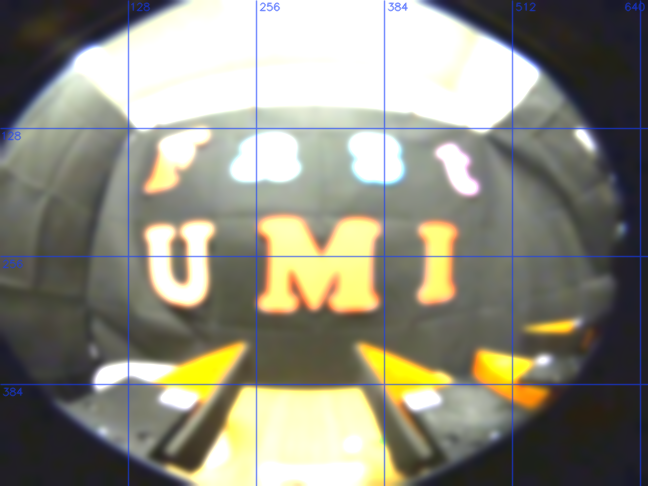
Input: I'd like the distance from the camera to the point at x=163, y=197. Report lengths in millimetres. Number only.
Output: 619
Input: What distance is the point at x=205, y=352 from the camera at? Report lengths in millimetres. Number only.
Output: 566
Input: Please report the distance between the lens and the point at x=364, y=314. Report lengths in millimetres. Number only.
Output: 625
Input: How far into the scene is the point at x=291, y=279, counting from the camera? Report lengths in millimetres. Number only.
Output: 609
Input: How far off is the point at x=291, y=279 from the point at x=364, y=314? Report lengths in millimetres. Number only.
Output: 257
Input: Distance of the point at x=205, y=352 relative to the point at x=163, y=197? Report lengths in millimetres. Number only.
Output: 654
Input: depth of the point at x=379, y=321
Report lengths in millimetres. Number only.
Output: 630
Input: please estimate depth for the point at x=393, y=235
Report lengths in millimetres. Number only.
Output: 656
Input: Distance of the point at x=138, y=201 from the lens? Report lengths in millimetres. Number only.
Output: 605
